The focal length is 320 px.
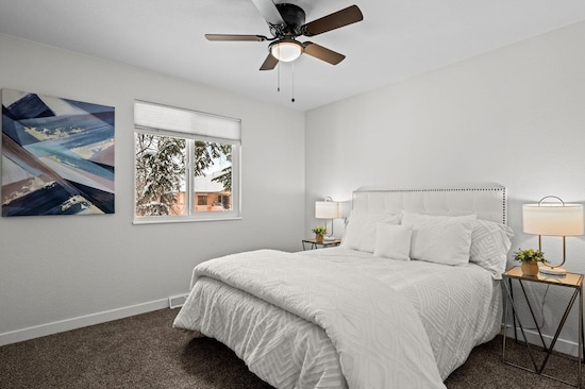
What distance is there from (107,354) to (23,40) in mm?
2704

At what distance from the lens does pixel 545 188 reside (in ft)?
8.56

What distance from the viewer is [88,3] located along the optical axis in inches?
89.7

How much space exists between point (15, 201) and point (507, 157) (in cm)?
425

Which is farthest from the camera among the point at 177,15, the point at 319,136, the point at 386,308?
the point at 319,136

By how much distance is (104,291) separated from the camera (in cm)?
312

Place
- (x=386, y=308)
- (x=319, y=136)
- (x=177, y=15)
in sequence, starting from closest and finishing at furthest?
(x=386, y=308) < (x=177, y=15) < (x=319, y=136)

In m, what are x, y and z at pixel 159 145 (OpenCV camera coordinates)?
(-1.51, -0.56, 3.62)

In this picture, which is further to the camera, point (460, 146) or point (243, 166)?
point (243, 166)

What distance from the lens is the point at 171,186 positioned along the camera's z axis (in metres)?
3.72

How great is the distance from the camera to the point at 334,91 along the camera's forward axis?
13.3 ft

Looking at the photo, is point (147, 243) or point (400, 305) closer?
point (400, 305)

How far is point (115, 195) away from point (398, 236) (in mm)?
2788

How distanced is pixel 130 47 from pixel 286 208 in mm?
2762

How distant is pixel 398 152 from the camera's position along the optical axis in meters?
3.73

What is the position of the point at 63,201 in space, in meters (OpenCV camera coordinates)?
(-2.06, 0.06, 2.87)

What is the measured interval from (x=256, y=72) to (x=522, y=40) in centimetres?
247

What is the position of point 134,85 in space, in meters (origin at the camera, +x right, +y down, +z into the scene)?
(-1.64, -1.13, 3.35)

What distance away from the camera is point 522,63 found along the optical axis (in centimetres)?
276

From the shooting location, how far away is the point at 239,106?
421 centimetres

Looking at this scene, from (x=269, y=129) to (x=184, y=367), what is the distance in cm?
318

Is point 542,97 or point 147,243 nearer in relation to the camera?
point 542,97

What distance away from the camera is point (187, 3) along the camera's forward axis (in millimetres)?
2286
